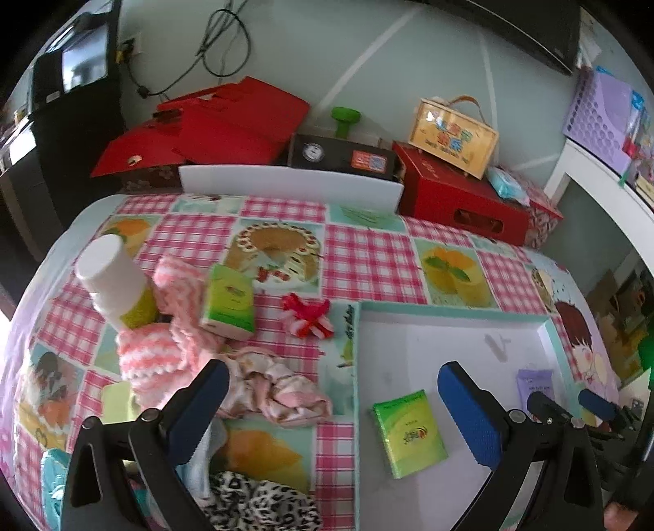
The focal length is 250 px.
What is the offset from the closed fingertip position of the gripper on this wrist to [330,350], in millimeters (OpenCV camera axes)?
(-1, 22, 95)

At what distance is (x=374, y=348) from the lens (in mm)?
228

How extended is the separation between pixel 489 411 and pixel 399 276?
0.786ft

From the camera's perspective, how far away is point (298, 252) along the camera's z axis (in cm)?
29.9

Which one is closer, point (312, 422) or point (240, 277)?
point (312, 422)

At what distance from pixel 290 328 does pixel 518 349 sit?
27.7 centimetres

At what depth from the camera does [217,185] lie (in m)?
0.387

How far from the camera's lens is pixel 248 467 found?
14.8 centimetres

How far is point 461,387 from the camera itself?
0.274 ft

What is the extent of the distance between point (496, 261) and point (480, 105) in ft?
1.628

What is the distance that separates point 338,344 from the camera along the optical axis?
230 millimetres

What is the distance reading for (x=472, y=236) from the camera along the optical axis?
15.35 inches

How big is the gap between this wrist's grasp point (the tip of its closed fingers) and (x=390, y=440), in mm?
91

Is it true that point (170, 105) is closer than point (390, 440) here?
No

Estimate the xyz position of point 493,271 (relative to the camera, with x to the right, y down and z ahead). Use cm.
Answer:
(25.5, -2.5, 33.6)

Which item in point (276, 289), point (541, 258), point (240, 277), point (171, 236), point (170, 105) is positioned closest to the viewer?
point (240, 277)

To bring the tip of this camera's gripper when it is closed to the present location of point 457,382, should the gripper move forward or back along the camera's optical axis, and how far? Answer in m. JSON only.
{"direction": "back", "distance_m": 0.044}

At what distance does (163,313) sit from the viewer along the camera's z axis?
20.1 centimetres

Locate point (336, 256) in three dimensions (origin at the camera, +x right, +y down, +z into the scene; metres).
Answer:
(0.007, -0.038, 0.304)

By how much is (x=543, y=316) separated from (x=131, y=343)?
482 millimetres

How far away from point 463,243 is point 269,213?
305 millimetres

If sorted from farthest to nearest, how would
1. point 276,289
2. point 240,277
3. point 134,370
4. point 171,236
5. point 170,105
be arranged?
1. point 170,105
2. point 171,236
3. point 276,289
4. point 240,277
5. point 134,370

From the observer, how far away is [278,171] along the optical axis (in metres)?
0.376

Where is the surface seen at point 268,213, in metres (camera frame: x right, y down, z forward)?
(-0.087, -0.105, 0.335)

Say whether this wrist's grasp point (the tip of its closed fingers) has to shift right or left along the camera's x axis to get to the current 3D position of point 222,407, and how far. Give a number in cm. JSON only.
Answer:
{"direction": "left", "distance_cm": 7.8}

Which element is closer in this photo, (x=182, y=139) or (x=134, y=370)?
(x=134, y=370)

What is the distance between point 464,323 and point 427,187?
0.961ft
